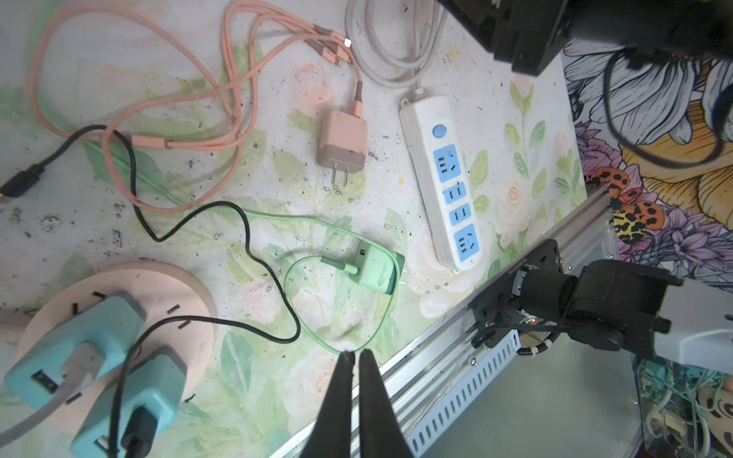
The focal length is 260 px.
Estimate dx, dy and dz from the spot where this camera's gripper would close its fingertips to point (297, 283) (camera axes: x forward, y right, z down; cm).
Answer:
(15.1, -5.6, 0.5)

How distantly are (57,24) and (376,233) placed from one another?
0.930ft

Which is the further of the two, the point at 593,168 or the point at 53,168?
the point at 593,168

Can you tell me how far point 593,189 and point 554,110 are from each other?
193 mm

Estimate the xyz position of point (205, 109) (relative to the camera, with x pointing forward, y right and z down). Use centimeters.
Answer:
(21.1, -12.4, -8.5)

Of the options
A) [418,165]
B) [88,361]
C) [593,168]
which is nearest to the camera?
[88,361]

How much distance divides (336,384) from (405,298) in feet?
0.78

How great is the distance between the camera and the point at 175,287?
18.2 cm

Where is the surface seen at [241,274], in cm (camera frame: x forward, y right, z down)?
(22.4, -10.1, 4.4)

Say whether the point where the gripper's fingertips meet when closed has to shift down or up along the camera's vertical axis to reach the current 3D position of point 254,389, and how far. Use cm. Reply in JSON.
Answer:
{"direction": "down", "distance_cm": 9.1}

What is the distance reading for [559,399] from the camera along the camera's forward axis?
44.1cm

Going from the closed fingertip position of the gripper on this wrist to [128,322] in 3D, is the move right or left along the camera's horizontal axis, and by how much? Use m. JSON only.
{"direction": "left", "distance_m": 0.132}

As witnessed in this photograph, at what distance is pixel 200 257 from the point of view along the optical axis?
211mm

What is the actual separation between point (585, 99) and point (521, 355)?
456 millimetres

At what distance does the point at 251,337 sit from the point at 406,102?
0.28 m

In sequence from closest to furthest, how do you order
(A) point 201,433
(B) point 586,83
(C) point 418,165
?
(A) point 201,433 → (C) point 418,165 → (B) point 586,83

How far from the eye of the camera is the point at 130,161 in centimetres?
19.0

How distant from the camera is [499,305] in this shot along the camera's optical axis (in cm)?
36.0

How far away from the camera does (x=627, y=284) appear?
10.18 inches

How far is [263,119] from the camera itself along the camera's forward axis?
0.23m

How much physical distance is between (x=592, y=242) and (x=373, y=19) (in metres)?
0.53

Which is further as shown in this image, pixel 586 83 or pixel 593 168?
pixel 593 168

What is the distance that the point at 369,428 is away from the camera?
0.204 ft

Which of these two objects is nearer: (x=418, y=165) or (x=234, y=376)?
(x=234, y=376)

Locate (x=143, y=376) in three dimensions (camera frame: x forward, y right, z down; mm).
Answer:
(150, -124, 85)

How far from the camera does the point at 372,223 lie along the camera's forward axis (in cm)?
27.9

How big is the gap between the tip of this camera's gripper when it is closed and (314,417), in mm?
212
